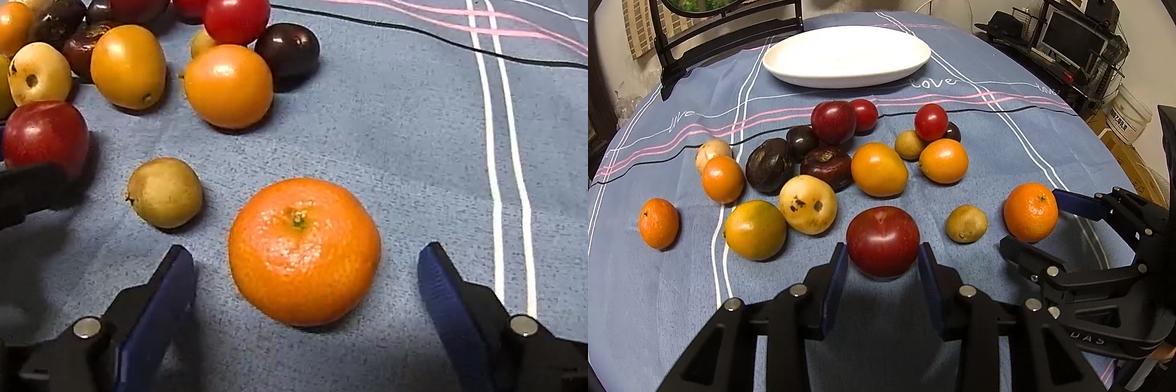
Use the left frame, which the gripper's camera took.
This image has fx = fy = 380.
Relative to the camera, the mandarin at column 304, row 250 sits at a depth of 9.8 cm.
The mandarin at column 304, row 250 is roughly 4.3 cm across.
